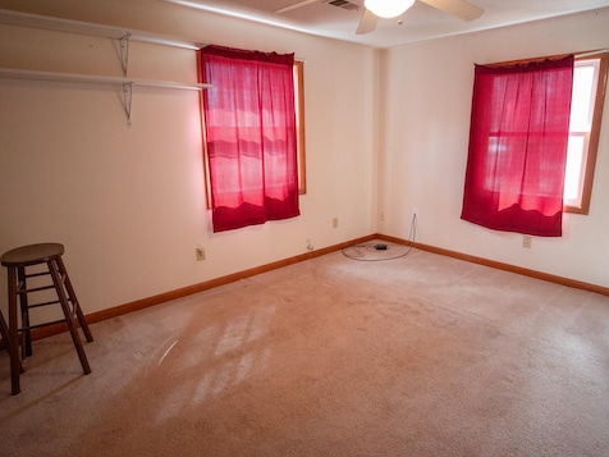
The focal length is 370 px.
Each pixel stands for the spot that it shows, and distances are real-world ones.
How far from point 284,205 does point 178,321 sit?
1525 mm

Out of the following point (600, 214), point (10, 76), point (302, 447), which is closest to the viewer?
point (302, 447)

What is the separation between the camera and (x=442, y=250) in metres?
4.33

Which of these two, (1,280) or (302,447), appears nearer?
(302,447)

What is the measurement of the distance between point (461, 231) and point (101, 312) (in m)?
3.56

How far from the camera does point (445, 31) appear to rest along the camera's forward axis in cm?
357

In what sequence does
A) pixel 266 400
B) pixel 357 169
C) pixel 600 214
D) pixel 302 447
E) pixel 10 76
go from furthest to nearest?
pixel 357 169 > pixel 600 214 > pixel 10 76 > pixel 266 400 > pixel 302 447

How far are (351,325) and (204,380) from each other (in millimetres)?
1097

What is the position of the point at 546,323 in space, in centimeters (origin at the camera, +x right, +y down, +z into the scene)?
(185, 72, 272)

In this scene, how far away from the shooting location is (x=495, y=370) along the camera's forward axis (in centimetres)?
220

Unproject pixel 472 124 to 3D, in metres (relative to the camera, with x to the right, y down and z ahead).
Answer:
(1.75, -1.07, 3.71)

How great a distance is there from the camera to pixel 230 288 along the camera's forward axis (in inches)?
142

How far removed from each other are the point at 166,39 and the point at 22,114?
3.55 ft

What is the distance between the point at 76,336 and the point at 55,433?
22.0 inches

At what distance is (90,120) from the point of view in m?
2.82

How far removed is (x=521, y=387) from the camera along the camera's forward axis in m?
2.05

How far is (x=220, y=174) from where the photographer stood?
340 cm

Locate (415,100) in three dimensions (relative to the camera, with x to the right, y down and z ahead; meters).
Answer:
(1.31, -1.51, 4.29)

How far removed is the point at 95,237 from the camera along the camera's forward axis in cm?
296

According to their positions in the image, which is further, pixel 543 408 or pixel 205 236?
pixel 205 236

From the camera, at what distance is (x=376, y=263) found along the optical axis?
4144 mm

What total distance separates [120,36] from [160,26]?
366 mm

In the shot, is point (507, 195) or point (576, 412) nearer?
point (576, 412)
